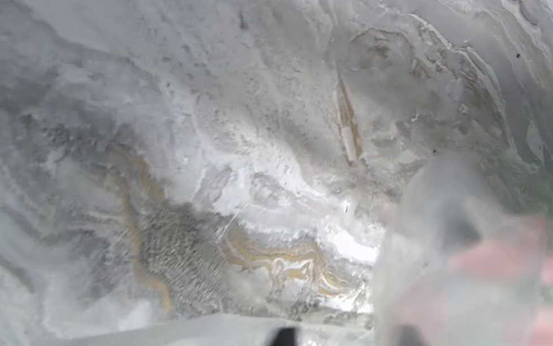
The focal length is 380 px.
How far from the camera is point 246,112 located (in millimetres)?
201

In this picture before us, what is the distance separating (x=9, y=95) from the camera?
0.557ft

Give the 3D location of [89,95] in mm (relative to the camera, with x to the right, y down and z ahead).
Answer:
(-77, -32, 178)

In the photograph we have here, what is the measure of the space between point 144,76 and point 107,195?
0.051 meters

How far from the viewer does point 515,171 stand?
0.276 metres

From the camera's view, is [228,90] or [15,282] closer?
[15,282]

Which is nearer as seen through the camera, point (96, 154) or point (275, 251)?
point (96, 154)

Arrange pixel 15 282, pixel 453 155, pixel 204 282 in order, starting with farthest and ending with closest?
pixel 453 155 → pixel 204 282 → pixel 15 282

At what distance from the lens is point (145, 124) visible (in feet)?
0.608

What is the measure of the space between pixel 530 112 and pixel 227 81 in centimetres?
25.3

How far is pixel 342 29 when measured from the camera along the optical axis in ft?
0.729

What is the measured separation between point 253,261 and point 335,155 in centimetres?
7.0

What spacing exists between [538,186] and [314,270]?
0.702 feet

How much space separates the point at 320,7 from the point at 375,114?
0.224 feet

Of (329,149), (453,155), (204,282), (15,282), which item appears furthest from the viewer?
(453,155)

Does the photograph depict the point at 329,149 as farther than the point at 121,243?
Yes

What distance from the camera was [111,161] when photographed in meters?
0.181

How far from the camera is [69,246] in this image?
176 mm

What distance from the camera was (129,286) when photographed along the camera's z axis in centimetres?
18.3

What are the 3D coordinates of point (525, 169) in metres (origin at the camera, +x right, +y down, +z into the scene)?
(0.204, -0.002, 0.280)

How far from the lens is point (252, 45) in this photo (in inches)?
7.98

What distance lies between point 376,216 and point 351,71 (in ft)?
0.276

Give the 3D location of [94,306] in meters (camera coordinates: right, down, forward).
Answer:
(-0.072, 0.050, 0.179)
